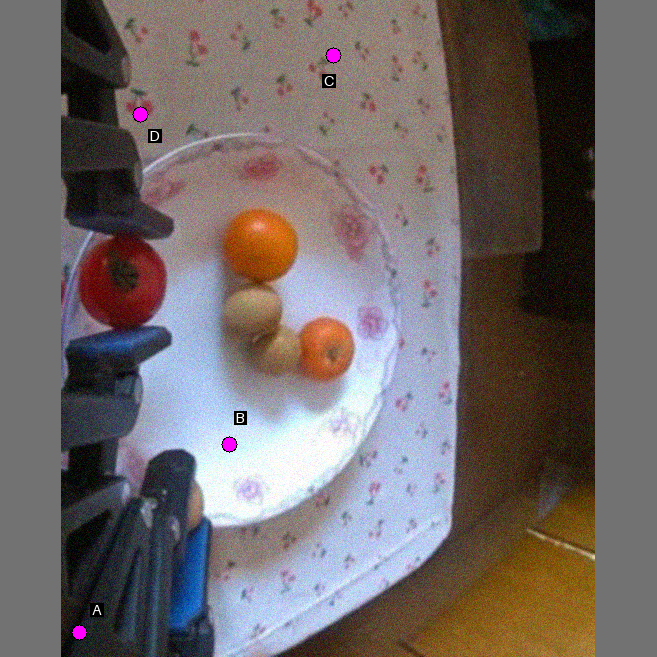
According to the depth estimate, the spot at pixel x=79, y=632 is 0.068 m from the camera.
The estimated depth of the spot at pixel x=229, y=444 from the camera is 0.248 m.
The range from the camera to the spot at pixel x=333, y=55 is 0.266 m.
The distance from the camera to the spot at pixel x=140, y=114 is 0.196 m.
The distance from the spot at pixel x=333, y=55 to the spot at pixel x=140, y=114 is 0.134 m.
